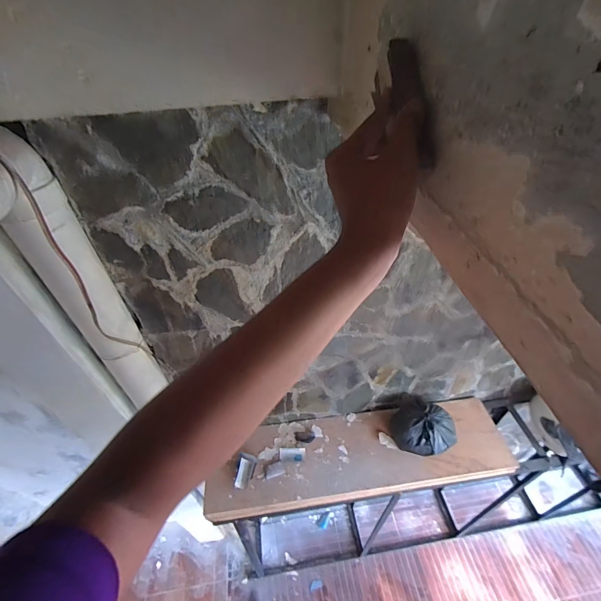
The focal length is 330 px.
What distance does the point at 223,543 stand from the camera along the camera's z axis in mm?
2086

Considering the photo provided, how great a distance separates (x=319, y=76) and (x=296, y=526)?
247.5 cm

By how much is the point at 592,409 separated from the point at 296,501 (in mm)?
1242

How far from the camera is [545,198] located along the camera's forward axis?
168mm

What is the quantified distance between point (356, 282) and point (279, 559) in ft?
8.057

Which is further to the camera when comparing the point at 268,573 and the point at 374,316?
the point at 268,573

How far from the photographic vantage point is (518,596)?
78.44 inches

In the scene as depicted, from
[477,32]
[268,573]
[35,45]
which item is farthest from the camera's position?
[268,573]

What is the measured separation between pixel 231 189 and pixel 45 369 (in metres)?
1.121

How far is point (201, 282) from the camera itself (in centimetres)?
83.3

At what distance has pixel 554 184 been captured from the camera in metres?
0.163

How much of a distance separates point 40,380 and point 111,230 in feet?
3.070

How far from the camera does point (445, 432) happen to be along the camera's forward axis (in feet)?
4.181

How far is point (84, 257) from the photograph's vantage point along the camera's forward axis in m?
0.676

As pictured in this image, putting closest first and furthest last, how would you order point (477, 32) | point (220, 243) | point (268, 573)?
point (477, 32), point (220, 243), point (268, 573)

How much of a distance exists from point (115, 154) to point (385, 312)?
2.579ft

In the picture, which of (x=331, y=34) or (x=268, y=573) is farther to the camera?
(x=268, y=573)

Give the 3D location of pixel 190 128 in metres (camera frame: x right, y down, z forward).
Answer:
(-0.196, -0.305, 0.586)

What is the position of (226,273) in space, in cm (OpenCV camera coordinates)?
(-18.3, -6.6, 81.9)

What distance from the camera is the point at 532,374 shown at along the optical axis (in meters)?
0.190

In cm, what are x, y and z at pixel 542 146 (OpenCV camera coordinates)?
(12.2, -7.8, 16.7)

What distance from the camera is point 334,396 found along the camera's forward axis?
4.288ft

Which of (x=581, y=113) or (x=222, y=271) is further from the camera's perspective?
(x=222, y=271)
